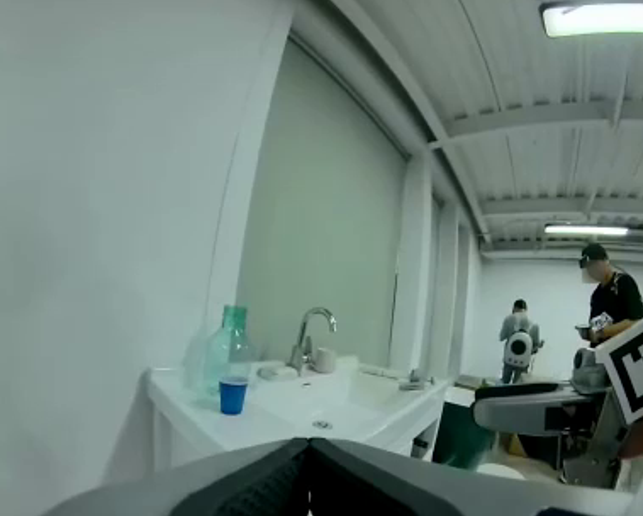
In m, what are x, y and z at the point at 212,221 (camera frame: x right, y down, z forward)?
(-0.328, -0.120, 0.753)

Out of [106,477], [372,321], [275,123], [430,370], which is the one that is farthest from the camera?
[430,370]

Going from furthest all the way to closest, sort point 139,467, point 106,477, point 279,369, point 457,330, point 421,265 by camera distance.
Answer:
point 457,330 → point 421,265 → point 279,369 → point 139,467 → point 106,477

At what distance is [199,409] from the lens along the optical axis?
0.457 metres

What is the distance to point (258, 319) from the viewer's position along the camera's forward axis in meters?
1.022

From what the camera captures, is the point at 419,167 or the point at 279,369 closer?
the point at 279,369

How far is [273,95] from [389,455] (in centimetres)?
147.2

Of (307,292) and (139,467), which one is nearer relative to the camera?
(139,467)

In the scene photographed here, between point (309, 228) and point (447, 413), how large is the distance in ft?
4.179

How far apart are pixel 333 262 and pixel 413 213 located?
1243mm

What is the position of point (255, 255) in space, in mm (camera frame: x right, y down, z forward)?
(-273, -15, 1047)

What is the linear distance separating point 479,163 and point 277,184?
2891 millimetres

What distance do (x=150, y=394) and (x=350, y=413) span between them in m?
0.722

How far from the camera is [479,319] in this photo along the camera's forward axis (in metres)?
4.001

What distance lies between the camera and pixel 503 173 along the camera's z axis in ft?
9.844

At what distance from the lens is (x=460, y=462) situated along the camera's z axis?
1.063 m

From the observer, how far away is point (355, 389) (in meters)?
1.014

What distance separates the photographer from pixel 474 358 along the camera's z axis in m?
3.737

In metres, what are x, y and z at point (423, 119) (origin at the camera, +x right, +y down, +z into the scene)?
(0.952, -1.329, 2.299)

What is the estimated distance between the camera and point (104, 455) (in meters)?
0.400

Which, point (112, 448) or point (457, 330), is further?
point (457, 330)

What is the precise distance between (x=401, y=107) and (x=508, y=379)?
133.58 inches

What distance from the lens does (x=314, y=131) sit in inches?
56.54
